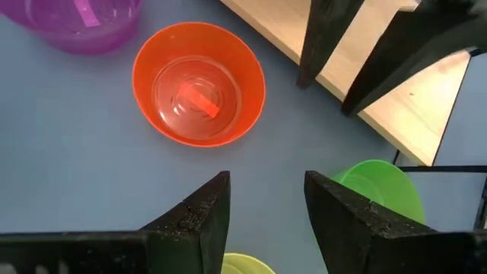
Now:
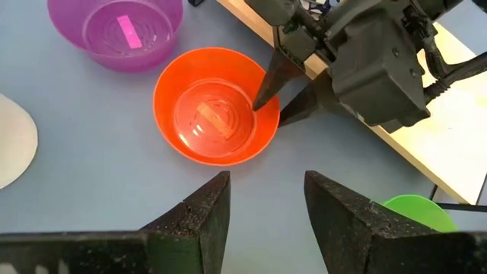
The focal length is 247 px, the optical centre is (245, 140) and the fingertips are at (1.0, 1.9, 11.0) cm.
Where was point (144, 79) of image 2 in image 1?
[108, 60]
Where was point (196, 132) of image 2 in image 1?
[179, 112]
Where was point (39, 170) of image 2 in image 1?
out of view
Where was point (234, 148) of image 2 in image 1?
[220, 128]
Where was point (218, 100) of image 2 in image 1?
[201, 79]
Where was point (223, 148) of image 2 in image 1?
[208, 128]
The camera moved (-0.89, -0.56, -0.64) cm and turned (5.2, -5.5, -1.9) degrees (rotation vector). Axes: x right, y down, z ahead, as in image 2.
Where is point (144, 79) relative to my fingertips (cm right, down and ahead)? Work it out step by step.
In image 1: (108, 60)
Lens distortion: too large to triangulate
Depth ~ 26.8 cm
Right of the camera ~ -11.1 cm
Down from the camera ~ -6.7 cm
From the fingertips = (right, down, depth) - fingertips = (-11.1, -6.7, 26.8) - (1.0, 1.9, 11.0) = (-12.1, -8.6, 15.8) cm
Would closing now pinch that exact spot? no
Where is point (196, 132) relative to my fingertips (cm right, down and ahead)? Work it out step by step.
In image 1: (179, 112)
Lens distortion: small
Corrected for the turn = (179, 112) rotated by (-5.2, 5.5, 1.9) degrees = (205, 133)
Shift in x = 205 - 196 = 9 px, too small to triangulate
Depth ~ 25.4 cm
Right of the camera = (x - centre x) * depth / focal length = (196 - 245) * 25.4 / 247 = -5.0 cm
Down from the camera = (y - centre y) * depth / focal length = (132 - 140) * 25.4 / 247 = -0.8 cm
From the fingertips = (right, down, depth) - fingertips = (-5.0, -0.8, 25.4) - (1.0, 1.9, 11.0) = (-6.0, -2.7, 14.4) cm
Would closing now pinch that exact spot? no
